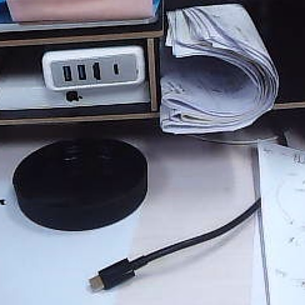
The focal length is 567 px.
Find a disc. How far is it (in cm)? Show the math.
Location: (80, 184)
Edges: (13, 185), (146, 185)
Size in pixels = 146 - 13 = 133 px
True size ~ 9.8 cm
Depth = focal length * true size / size in pixels = 567 * 9.8 / 133 = 41.8 cm
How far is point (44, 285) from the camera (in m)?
0.340
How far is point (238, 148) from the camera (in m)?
0.458
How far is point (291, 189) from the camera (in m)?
0.400
